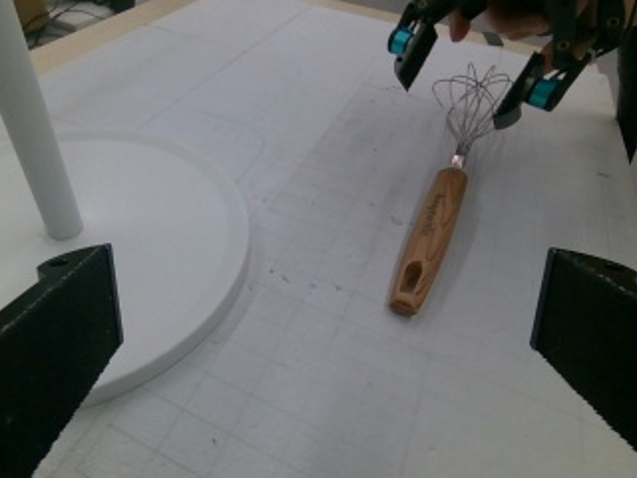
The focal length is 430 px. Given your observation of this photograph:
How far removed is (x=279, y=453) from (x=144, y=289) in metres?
0.103

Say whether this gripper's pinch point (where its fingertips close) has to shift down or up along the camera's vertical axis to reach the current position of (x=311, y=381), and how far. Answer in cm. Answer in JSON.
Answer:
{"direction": "down", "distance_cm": 6.0}

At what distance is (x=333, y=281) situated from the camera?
0.251 metres

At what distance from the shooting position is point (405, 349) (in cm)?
22.6

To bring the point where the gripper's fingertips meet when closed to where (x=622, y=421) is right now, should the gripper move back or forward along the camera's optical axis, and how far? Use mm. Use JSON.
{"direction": "back", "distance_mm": 46}

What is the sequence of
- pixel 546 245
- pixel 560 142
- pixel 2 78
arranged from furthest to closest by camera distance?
1. pixel 560 142
2. pixel 546 245
3. pixel 2 78

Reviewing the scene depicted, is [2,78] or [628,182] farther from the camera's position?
[628,182]

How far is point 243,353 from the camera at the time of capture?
210 mm

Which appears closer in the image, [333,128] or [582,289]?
[582,289]

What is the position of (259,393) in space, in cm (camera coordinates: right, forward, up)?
(-2.7, 19.7, -7.1)

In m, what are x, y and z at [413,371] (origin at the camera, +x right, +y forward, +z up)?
(0.046, 0.218, -0.065)

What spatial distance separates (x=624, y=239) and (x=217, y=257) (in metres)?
0.278

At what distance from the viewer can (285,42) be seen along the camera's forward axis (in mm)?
493

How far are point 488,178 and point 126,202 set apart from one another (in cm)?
26.7

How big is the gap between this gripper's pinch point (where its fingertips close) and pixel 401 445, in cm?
11.8

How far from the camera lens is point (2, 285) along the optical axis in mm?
204

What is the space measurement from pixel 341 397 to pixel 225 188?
0.150 metres

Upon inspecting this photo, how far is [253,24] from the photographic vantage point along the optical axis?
20.51 inches

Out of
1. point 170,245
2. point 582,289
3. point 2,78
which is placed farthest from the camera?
point 170,245

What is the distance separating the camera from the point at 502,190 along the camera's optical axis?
1.111ft

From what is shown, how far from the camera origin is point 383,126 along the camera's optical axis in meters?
0.384

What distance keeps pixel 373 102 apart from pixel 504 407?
0.293 meters

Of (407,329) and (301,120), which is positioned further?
(301,120)

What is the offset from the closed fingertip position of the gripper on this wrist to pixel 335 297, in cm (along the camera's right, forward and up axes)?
(0.9, 12.9, -2.5)

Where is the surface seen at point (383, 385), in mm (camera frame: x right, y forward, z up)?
(30, 210, -70)

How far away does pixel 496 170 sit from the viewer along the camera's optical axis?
0.357 meters

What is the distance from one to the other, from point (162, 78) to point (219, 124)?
0.098 meters
